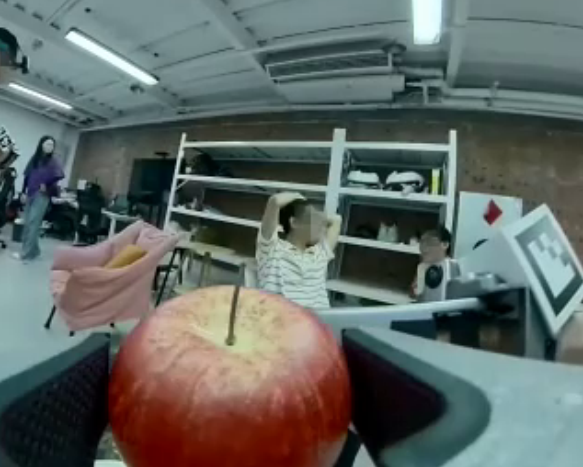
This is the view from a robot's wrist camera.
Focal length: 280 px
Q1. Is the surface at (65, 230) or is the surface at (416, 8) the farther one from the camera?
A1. the surface at (65, 230)

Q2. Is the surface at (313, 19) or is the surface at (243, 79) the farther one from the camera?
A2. the surface at (243, 79)

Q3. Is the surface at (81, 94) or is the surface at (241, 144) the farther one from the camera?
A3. the surface at (81, 94)

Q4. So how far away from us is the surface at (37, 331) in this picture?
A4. 1.39 m

